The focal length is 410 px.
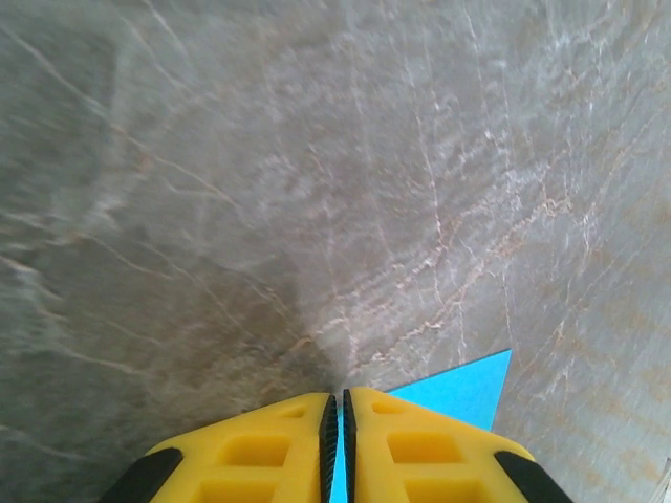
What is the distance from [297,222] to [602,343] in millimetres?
201

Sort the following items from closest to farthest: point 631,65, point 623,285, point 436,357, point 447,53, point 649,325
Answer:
1. point 447,53
2. point 436,357
3. point 631,65
4. point 623,285
5. point 649,325

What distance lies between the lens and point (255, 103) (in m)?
0.064

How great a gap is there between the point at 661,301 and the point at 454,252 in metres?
0.237

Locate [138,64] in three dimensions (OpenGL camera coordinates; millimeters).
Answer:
(-25, 24, -53)

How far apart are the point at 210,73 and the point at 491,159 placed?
7.5 centimetres

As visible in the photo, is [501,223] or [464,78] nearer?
[464,78]

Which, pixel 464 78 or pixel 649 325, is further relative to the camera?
pixel 649 325

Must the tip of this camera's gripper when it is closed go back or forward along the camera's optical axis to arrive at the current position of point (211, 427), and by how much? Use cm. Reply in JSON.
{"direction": "back", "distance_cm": 2.3}

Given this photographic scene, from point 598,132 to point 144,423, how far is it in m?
0.159

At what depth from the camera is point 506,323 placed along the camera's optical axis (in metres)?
0.136

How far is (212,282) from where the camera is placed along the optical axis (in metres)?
0.068

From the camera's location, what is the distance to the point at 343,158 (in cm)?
7.7

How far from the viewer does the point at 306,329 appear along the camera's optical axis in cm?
8.3

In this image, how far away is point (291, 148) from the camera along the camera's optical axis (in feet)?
0.230

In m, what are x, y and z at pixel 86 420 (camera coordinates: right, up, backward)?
(-0.037, -0.025, -0.061)

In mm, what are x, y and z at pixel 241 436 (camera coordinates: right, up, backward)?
(-15, -31, -69)

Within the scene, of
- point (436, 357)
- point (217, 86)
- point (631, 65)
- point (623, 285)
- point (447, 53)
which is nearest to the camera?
point (217, 86)

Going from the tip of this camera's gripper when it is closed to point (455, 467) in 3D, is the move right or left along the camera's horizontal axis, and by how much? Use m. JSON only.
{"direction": "right", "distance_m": 0.017}

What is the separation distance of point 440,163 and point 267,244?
4.7 centimetres

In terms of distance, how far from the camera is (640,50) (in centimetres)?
14.3

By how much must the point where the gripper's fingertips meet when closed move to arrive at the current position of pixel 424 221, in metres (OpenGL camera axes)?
(0.021, 0.042, -0.003)

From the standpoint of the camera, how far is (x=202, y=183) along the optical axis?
0.062 metres

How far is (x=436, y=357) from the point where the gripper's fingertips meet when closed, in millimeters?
36

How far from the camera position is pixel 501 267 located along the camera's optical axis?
12.4 centimetres

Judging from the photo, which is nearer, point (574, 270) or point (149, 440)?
point (149, 440)
